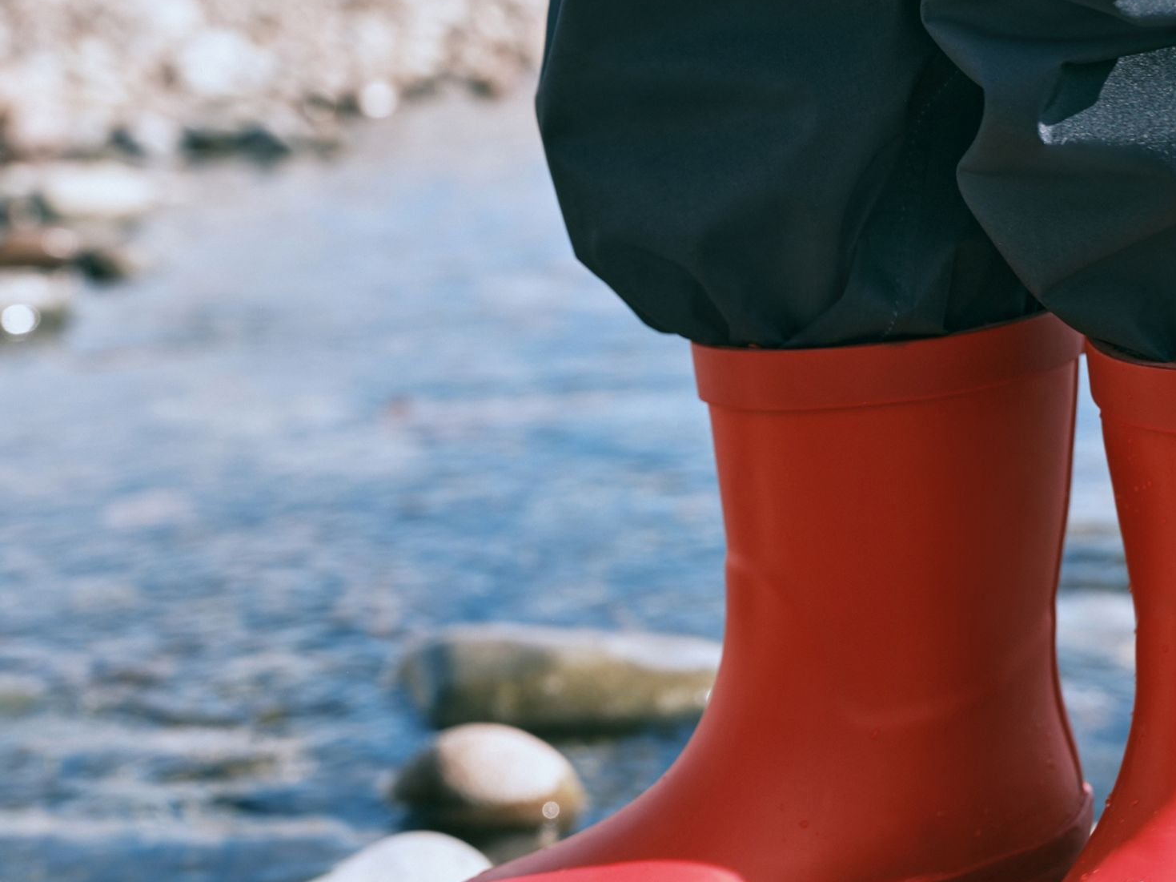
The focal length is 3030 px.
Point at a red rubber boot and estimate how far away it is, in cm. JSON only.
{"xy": [820, 719], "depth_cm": 68.9}
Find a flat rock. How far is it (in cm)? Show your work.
Pixel: (558, 676)
Endpoints: (400, 674), (713, 678)
Apparent size = sqrt((713 - 400)**2 + (678 - 674)**2) = 313 px
Actual size ~ 11.1 cm
Distance = focal length * actual size / apparent size = 3030 * 11.1 / 313 = 107.5 cm
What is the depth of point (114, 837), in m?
0.990
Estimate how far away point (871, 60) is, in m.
0.656
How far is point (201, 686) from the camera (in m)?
1.129
